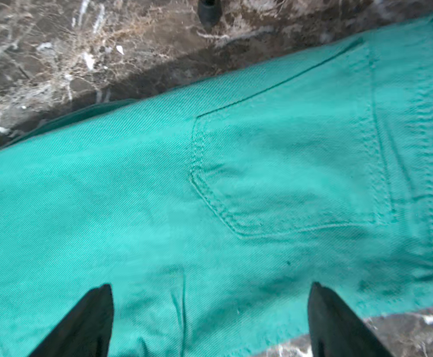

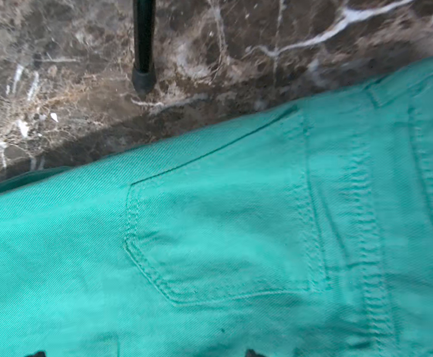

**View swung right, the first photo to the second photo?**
yes

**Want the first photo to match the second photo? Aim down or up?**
up

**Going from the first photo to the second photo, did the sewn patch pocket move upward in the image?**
no

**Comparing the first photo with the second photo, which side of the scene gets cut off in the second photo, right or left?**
left

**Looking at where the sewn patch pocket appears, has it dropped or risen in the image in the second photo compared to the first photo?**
dropped

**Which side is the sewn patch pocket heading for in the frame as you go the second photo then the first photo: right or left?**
right

